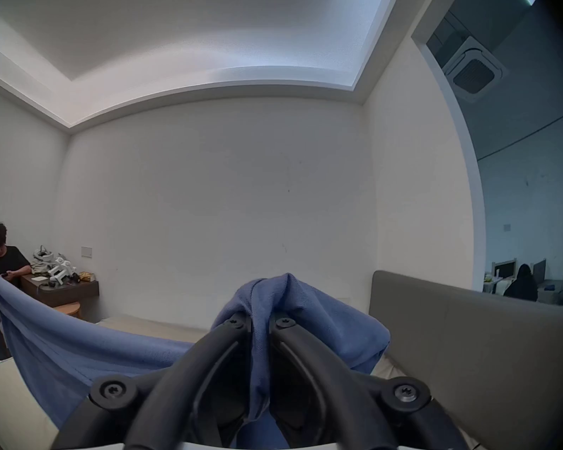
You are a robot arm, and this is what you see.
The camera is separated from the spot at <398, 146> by 1.09m.
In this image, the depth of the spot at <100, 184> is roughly 1.32m.
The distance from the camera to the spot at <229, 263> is 1.32m.
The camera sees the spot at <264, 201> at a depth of 1.37m.
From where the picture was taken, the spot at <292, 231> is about 1.36m away.
